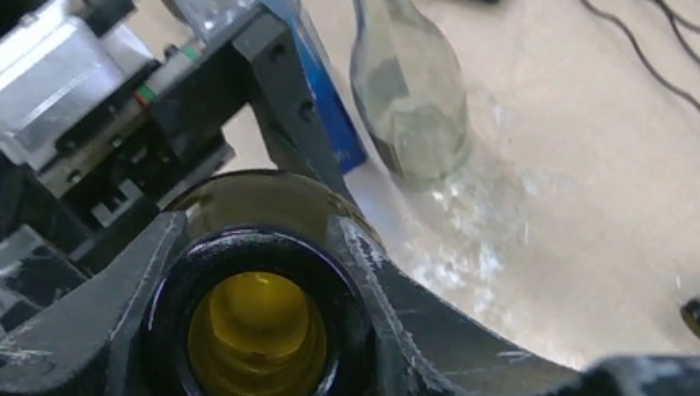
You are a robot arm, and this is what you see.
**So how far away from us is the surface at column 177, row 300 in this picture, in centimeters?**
9.9

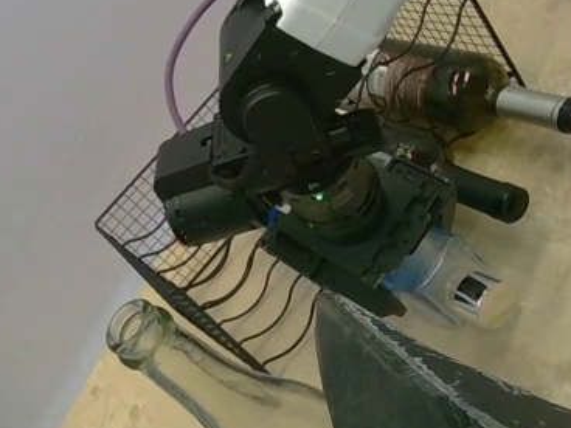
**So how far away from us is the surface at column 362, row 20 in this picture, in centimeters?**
32.9

